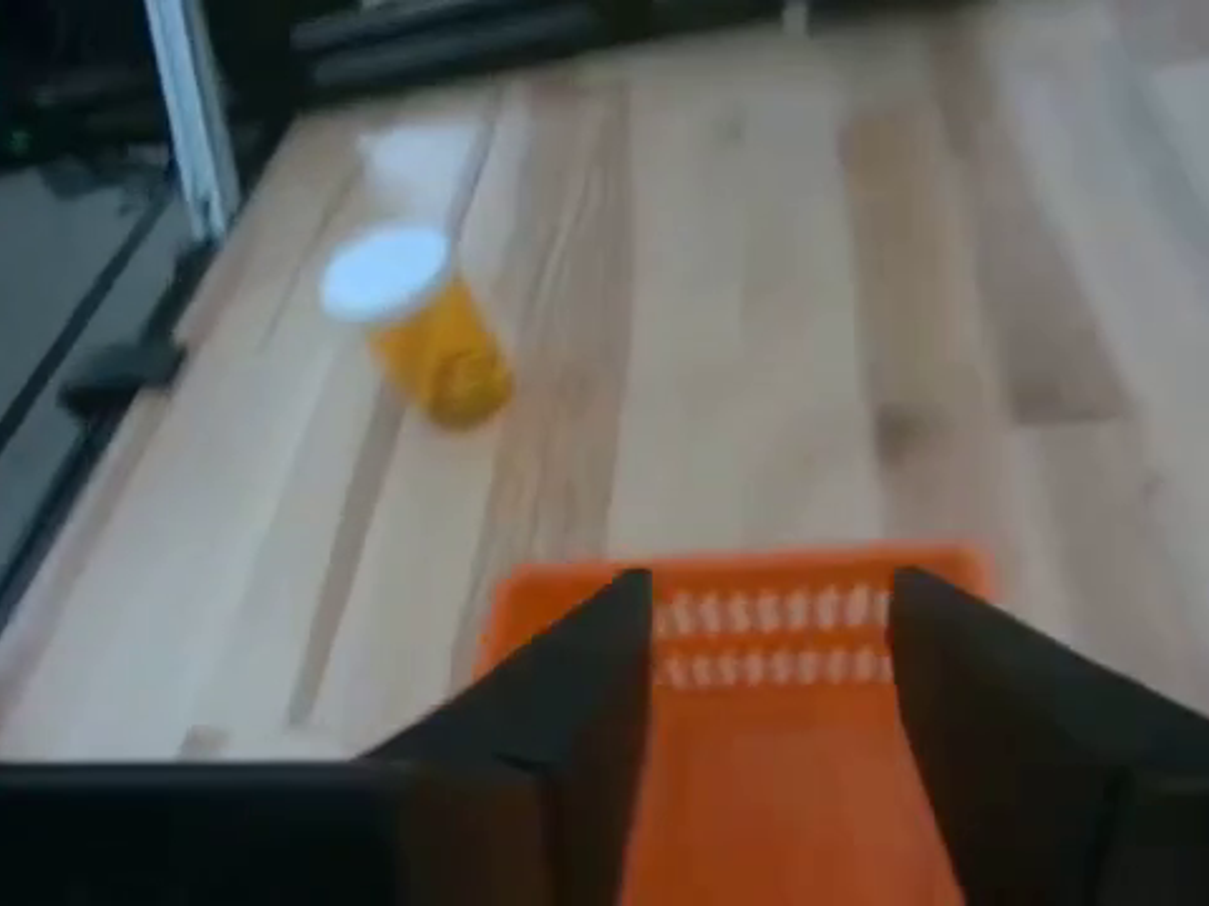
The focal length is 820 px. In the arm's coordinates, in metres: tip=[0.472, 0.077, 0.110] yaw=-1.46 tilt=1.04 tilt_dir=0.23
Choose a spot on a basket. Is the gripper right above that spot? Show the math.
Basket: at (784, 819)
Going straight down, the gripper lands at: (835, 824)
Error right in the image ≈ -0.012 m
Error up in the image ≈ 0.001 m
Image right, in the arm's axes = (cos(yaw), sin(yaw)) = (cos(-1.46), sin(-1.46)) = (0.111, -0.994)
Image up, in the arm's axes = (-sin(yaw), cos(yaw)) = (0.994, 0.111)
Move = error right × image right + error up × image up = -0.012 × (0.111, -0.994) + 0.001 × (0.994, 0.111) = (0.000, 0.012) m
New position = tip + move = (0.472, 0.077) + (0.000, 0.012) = (0.472, 0.089) m
Distance to move = √(0.000² + 0.012²) = 0.012 m
Lined up (within 0.02 m)? 0.012 < 0.02, so yes
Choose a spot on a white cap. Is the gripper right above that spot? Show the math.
White cap: at (386, 273)
Going straight down, the gripper lands at: (835, 824)
Error right in the image ≈ -0.126 m
Error up in the image ≈ 0.159 m
Image right, in the arm's axes = (cos(yaw), sin(yaw)) = (cos(-1.46), sin(-1.46)) = (0.111, -0.994)
Image up, in the arm's axes = (-sin(yaw), cos(yaw)) = (0.994, 0.111)
Move = error right × image right + error up × image up = -0.126 × (0.111, -0.994) + 0.159 × (0.994, 0.111) = (0.144, 0.143) m
New position = tip + move = (0.472, 0.077) + (0.144, 0.143) = (0.616, 0.220) m
Distance to move = √(0.144² + 0.143²) = 0.203 m
Lined up (within 0.02 m)? 0.203 ≥ 0.02, so no
